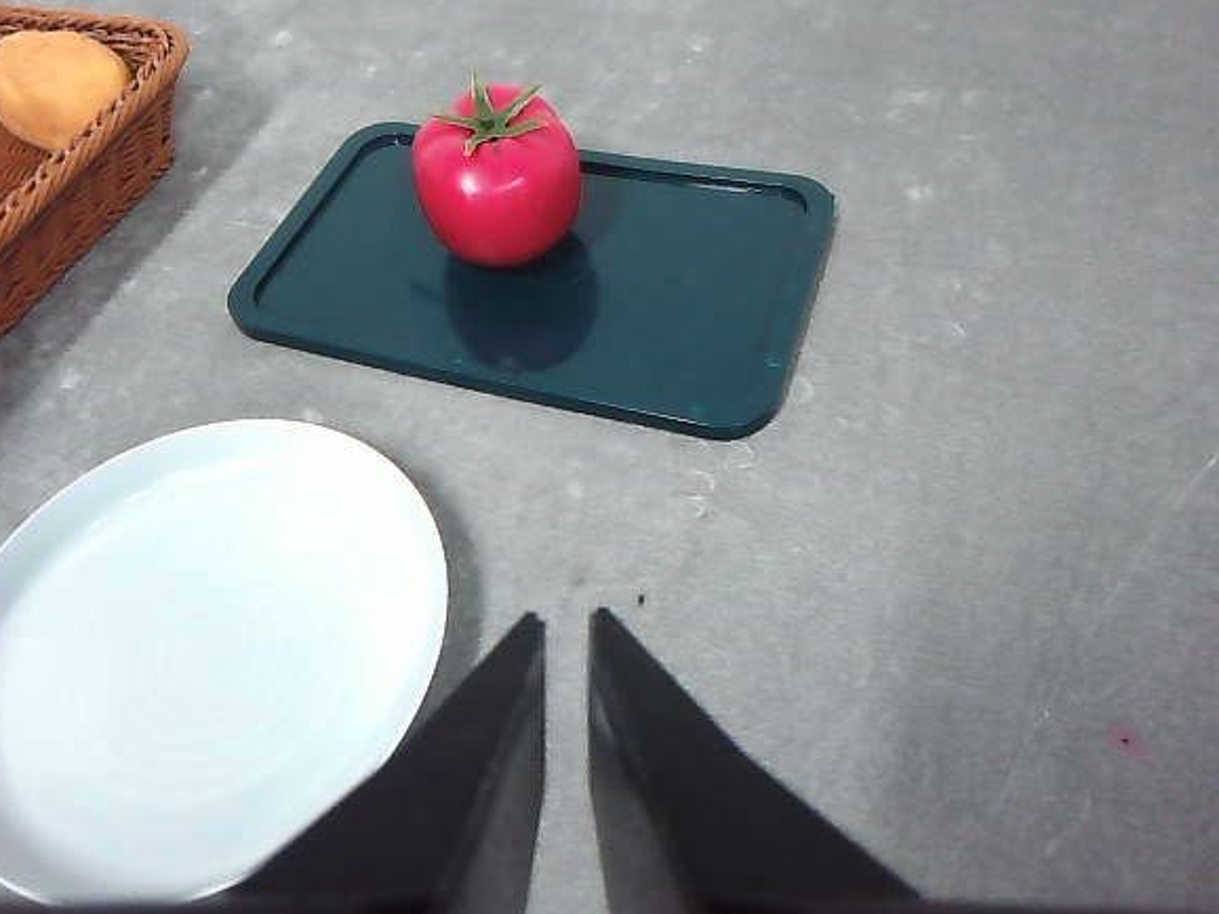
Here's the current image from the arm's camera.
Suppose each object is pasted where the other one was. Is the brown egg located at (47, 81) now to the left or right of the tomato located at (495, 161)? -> right
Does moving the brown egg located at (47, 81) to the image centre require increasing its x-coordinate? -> yes
